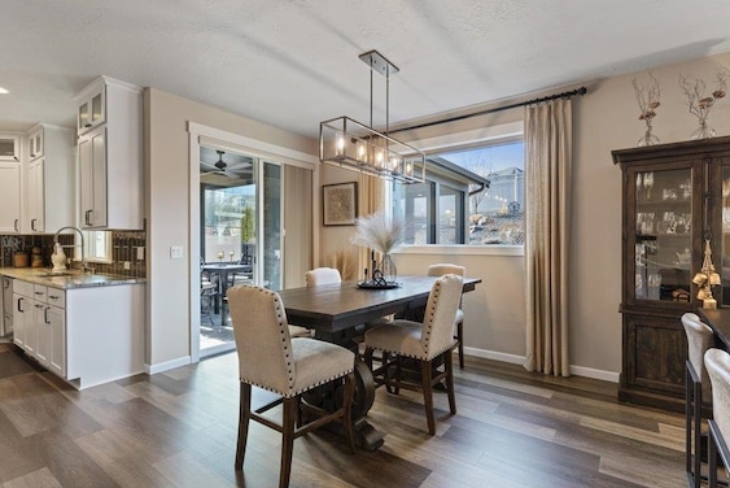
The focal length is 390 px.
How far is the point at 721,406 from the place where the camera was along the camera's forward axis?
129 centimetres

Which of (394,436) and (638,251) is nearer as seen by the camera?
(394,436)

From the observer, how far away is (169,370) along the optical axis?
3629 millimetres

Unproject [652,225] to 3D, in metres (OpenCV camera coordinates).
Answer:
(2.23, -0.14, 3.07)

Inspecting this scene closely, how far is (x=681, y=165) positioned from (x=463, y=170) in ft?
6.60

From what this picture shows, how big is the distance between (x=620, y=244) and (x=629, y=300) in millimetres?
574

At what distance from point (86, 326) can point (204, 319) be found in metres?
1.91

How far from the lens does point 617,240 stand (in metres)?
3.42

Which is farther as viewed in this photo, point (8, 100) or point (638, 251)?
point (8, 100)

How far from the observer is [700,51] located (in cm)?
304

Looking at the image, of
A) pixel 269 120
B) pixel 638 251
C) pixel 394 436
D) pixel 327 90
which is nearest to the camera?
pixel 394 436

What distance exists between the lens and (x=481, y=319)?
4.15 metres

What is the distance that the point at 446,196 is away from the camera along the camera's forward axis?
15.1 ft

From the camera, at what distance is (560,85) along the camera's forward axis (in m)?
3.64

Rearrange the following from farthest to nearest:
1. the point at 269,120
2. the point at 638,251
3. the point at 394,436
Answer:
1. the point at 269,120
2. the point at 638,251
3. the point at 394,436

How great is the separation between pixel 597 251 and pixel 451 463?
2.41m

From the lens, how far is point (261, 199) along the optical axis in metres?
4.80

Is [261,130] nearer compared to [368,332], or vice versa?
[368,332]

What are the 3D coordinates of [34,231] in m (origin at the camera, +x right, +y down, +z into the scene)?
(-4.19, -0.15, 4.80)

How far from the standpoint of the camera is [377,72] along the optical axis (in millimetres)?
3271

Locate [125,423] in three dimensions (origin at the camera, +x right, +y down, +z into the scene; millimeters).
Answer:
(-1641, 1230, 2558)

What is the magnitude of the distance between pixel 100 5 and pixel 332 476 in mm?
3066

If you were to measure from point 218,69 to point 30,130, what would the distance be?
338cm
